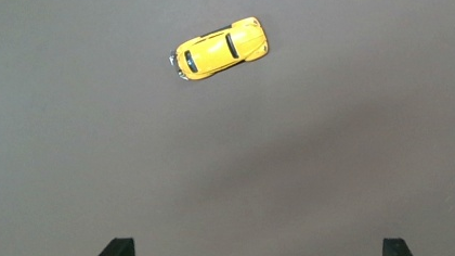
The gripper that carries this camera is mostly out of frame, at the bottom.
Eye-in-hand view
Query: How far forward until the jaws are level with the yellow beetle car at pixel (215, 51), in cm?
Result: 31.1 centimeters
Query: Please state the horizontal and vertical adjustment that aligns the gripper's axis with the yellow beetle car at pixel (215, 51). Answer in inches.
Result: left 2.8 inches, up 3.0 inches
